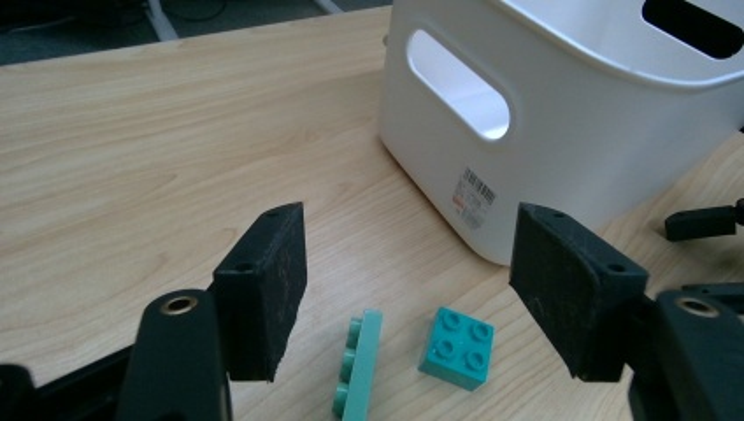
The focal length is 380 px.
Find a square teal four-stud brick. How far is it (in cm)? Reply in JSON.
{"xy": [455, 344], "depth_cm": 19.6}
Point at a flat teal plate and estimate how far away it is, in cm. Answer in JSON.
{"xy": [358, 363], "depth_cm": 17.3}
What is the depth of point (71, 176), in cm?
25.2
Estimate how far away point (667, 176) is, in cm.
27.3
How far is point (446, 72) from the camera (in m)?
0.33
